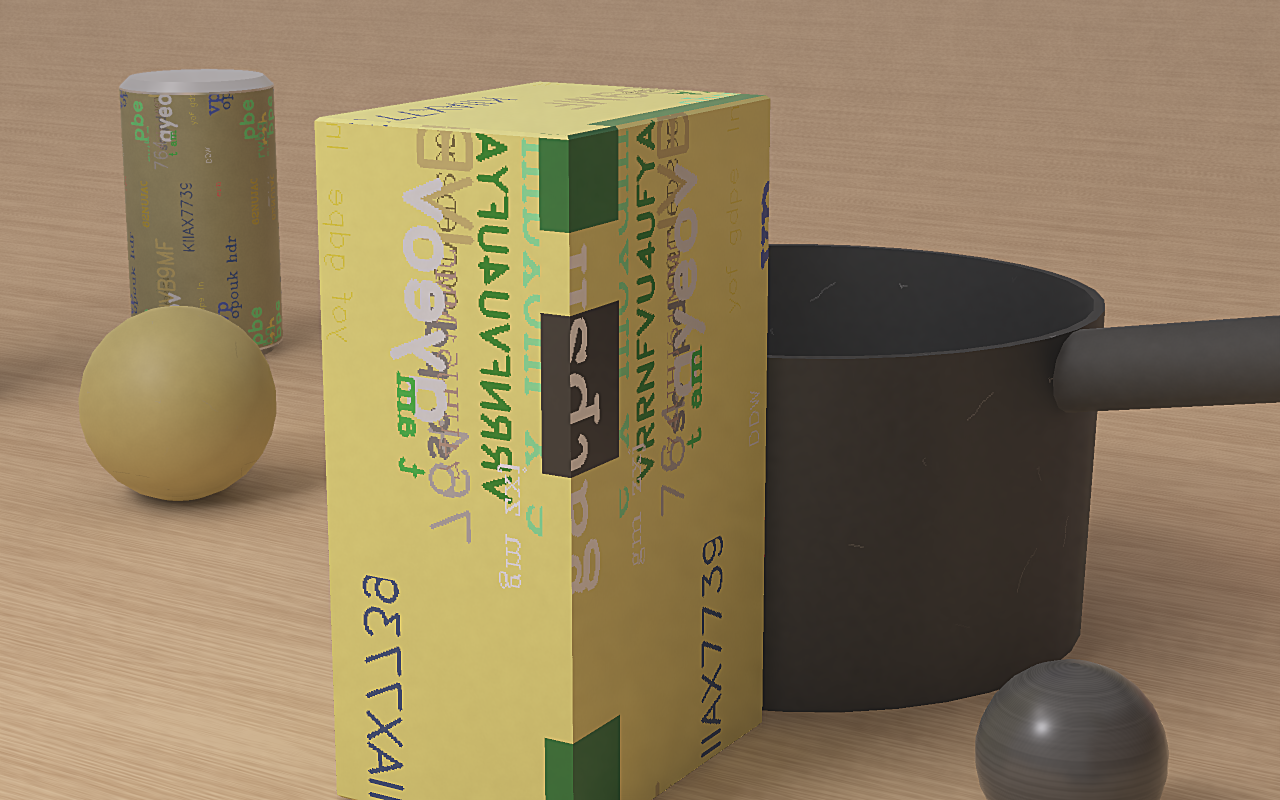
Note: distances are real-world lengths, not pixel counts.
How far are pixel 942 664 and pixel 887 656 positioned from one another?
0.64 inches

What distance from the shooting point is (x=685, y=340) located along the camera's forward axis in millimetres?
530

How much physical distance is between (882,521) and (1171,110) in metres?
1.444

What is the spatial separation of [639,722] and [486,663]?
0.137 ft

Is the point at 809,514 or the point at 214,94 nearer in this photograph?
the point at 809,514

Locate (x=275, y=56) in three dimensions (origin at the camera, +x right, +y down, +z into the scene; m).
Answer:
(-0.388, -0.366, 2.444)

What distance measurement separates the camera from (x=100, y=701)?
23.87 inches

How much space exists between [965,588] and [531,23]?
2.362 m

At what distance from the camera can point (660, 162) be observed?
0.510 meters

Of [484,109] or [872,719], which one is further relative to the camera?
[872,719]

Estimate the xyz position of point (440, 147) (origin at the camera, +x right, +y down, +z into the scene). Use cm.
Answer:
(-4.3, -5.4, 49.2)

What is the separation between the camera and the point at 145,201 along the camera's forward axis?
0.986 meters

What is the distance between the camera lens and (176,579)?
2.319ft

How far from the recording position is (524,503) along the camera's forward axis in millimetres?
500

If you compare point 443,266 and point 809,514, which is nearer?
point 443,266

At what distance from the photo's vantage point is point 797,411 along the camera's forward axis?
1.895 feet

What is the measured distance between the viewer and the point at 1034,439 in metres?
0.602
